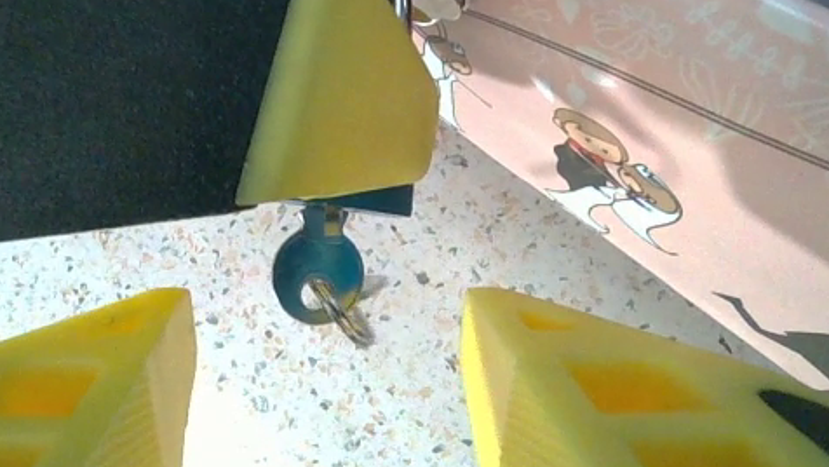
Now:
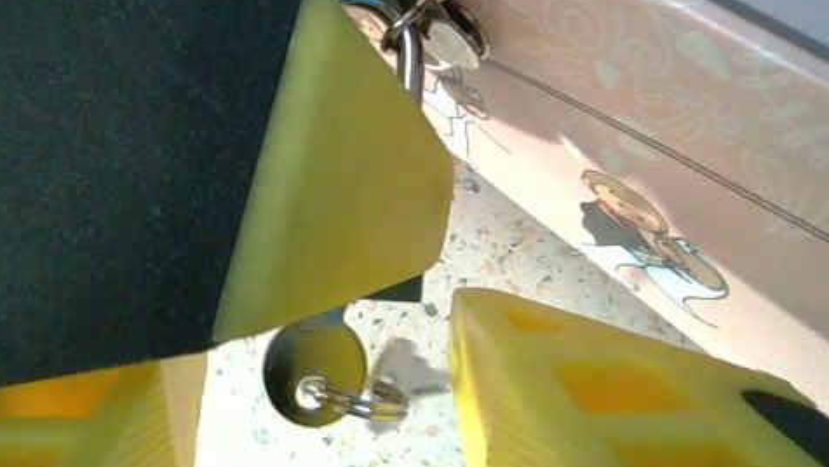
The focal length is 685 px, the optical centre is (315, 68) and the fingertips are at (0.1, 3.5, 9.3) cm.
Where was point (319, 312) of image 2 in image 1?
[322, 198]
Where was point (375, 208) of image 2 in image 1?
[370, 104]
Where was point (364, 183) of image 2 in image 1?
[361, 80]
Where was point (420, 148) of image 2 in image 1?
[409, 61]
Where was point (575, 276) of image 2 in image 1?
[558, 241]
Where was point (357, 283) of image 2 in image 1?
[355, 176]
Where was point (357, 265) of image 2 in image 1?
[355, 160]
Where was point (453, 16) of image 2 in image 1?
out of view
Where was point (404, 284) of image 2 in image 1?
[395, 190]
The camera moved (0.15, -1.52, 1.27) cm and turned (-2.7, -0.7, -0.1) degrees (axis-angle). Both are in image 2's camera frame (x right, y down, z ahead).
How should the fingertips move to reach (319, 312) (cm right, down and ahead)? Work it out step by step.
In image 1: (322, 198)
Lens distortion: small
Without the rotation = (322, 198) rotated by (2.7, 0.7, 0.1) degrees = (330, 165)
Shift in y = 165 − 312 = -147 px
Pixels from centre = 165 − 68 = 97 px
Depth = (focal length × move down − pixels from centre × move ahead) ÷ shift = (685 × (-1.52) − 97 × 1.27) ÷ (-147) = (-1041.2 − 123.19) ÷ (-147) = -1164.39 ÷ (-147) = 7.9 cm
Right of the camera = (x − centre x) × depth ÷ focal length = (319 − 315) × 7.9 ÷ 685 = 0.0 cm
Down from the camera = (y − centre y) × depth ÷ focal length = (312 − 68) × 7.9 ÷ 685 = 2.8 cm
Offset = (right, down, depth) − fingertips = (0.0, 2.8, 7.9) − (0.1, 3.5, 9.3) = (-0.1, -0.7, -1.4) cm
Is that point where the fingertips would close? maybe
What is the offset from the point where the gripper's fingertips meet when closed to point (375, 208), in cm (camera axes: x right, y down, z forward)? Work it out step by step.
In image 1: (370, 104)
Lens distortion: small
Without the rotation = (370, 104) rotated by (2.7, 0.7, 0.1) degrees = (378, 72)
Shift in y = 72 − 208 = -136 px
Pixels from centre = 72 − 68 = 4 px
Depth = (focal length × move down − pixels from centre × move ahead) ÷ shift = (685 × (-1.52) − 4 × 1.27) ÷ (-136) = (-1041.2 − 5.08) ÷ (-136) = -1046.28 ÷ (-136) = 7.7 cm
Right of the camera = (x − centre x) × depth ÷ focal length = (375 − 315) × 7.7 ÷ 685 = 0.7 cm
Down from the camera = (y − centre y) × depth ÷ focal length = (208 − 68) × 7.7 ÷ 685 = 1.6 cm
Offset = (right, down, depth) − fingertips = (0.7, 1.6, 7.7) − (0.1, 3.5, 9.3) = (0.6, -1.9, -1.6) cm
Is that point where the fingertips would close? no
